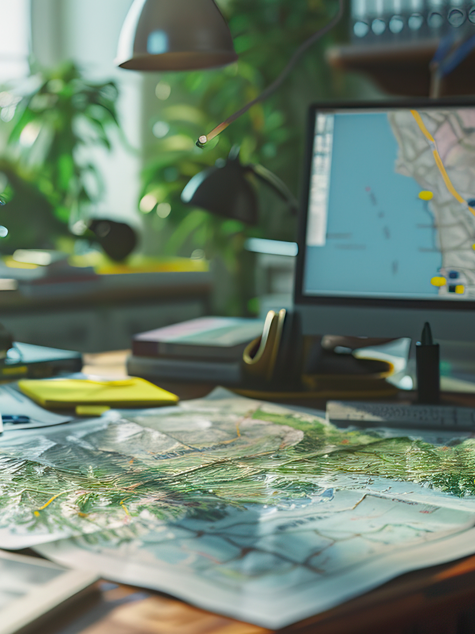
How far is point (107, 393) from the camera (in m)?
1.128
